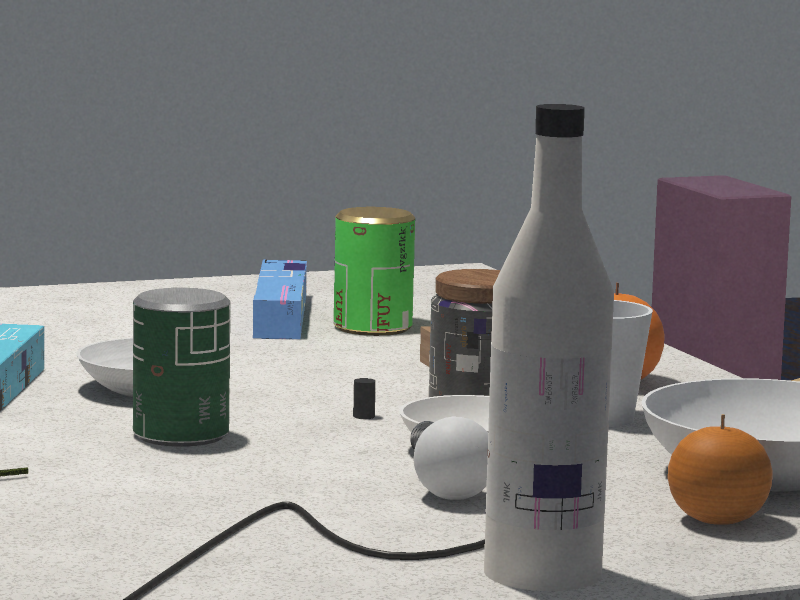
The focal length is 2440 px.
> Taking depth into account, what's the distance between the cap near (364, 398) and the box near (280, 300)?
roughly 30 cm
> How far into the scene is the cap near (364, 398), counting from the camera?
roughly 194 cm
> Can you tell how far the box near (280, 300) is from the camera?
roughly 222 cm
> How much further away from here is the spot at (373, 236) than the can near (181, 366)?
roughly 40 cm
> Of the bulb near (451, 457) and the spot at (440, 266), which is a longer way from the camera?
the spot at (440, 266)
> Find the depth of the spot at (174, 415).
roughly 184 cm
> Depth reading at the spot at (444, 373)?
roughly 197 cm
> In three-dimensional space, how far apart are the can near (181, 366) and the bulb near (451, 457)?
roughly 25 cm
